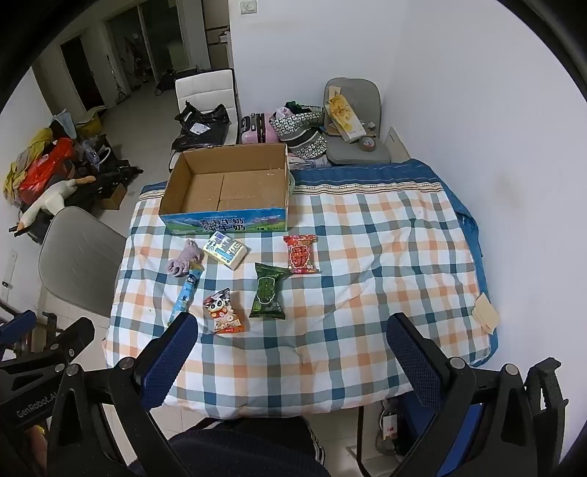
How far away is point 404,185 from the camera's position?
668 mm

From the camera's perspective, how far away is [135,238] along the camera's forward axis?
57.5cm

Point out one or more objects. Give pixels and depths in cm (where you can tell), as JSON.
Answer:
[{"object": "red packet", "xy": [300, 253], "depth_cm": 55.5}, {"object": "open empty cardboard box", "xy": [228, 187], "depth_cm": 66.9}, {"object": "grey chair", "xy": [80, 257]}, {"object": "green packet", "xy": [267, 291], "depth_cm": 48.8}, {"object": "purple cloth", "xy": [183, 258], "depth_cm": 50.8}, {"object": "checked cloth table", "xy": [385, 257], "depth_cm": 56.9}]

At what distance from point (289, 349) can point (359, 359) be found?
6.51 inches

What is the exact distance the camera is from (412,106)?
894mm

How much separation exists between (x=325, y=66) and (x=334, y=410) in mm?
1595

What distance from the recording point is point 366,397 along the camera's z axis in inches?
16.46

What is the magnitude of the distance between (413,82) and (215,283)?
1.293 m

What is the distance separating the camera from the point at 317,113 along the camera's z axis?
1220mm

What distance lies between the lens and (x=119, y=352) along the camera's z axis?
0.415m

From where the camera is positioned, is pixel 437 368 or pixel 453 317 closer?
pixel 437 368

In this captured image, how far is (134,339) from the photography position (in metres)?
0.434

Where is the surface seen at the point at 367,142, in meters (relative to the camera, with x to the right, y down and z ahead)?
(0.456, -0.638, 1.199)

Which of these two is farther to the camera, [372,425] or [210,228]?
[372,425]

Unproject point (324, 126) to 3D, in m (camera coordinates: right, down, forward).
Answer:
(0.212, -0.784, 1.299)

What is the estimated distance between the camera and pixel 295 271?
535mm

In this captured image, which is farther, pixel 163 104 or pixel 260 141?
pixel 163 104

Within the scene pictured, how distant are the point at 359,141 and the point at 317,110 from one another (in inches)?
13.73
